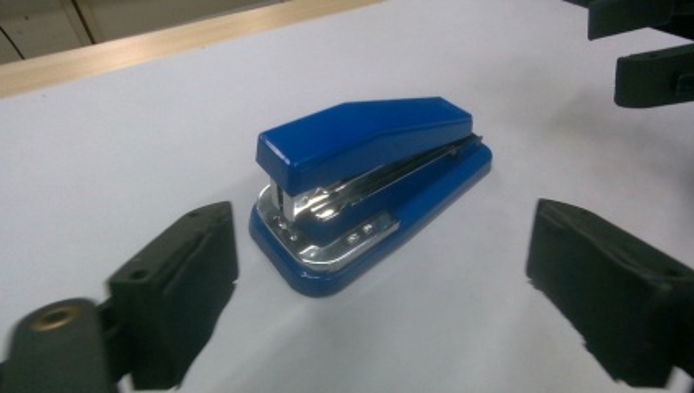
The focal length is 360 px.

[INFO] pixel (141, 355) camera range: 64 mm
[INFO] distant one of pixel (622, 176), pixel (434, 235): pixel (622, 176)
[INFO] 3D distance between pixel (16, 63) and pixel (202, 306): 348 mm
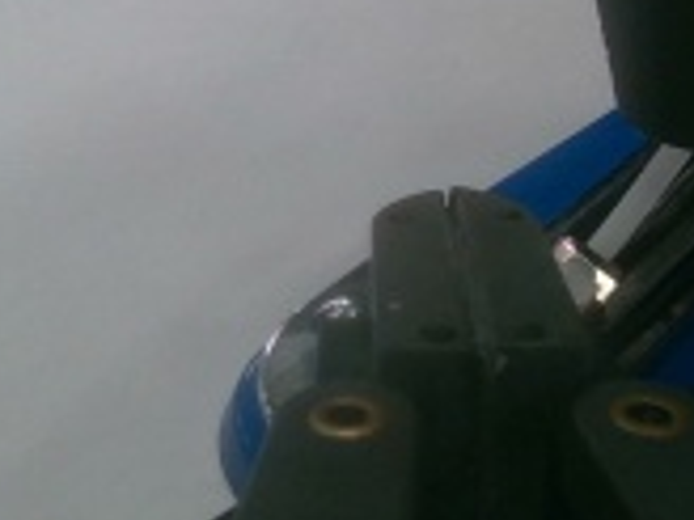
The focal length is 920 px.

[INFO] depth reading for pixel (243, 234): 155 mm
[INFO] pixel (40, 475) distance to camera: 125 mm
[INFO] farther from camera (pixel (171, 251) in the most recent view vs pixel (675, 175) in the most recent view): pixel (171, 251) in the most recent view
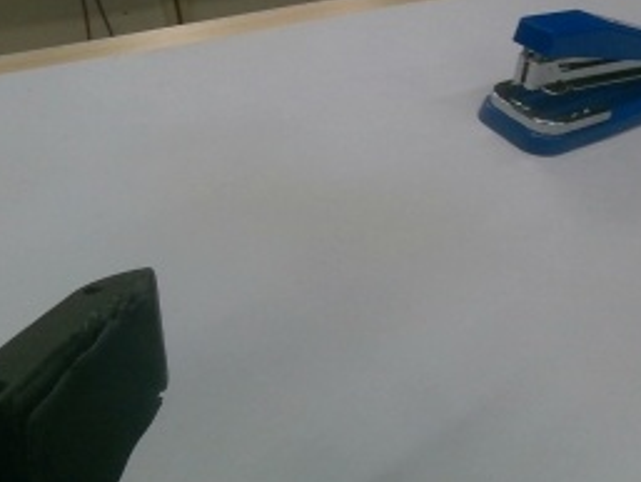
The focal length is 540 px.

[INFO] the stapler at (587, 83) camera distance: 278 mm
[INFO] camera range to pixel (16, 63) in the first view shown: 290 mm
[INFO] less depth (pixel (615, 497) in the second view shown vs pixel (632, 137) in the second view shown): pixel (615, 497) in the second view shown
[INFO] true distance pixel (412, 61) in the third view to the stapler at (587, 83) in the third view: 122 mm
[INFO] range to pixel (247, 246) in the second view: 154 mm
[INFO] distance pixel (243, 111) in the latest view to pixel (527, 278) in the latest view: 186 mm
